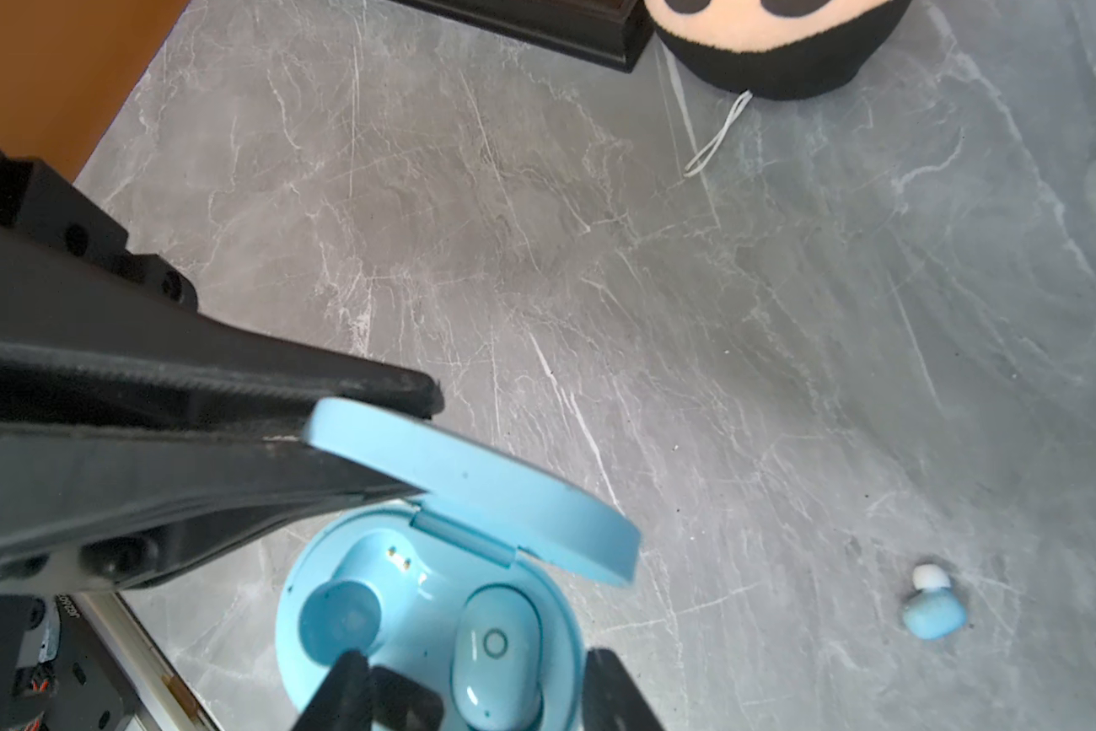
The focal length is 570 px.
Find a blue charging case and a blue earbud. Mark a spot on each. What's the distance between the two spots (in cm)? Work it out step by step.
Blue charging case: at (384, 583), depth ≈ 11.1 cm
Blue earbud: at (496, 642), depth ≈ 9.7 cm
Gap across the image ≈ 2.2 cm
Depth gap = 11.1 - 9.7 = 1.4 cm
Straight-line distance = √(gap across the image² + depth gap²) = √(2.2² + 1.4²) = 2.6 cm
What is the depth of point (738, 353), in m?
0.286
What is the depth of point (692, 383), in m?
0.290
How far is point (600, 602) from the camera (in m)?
0.280
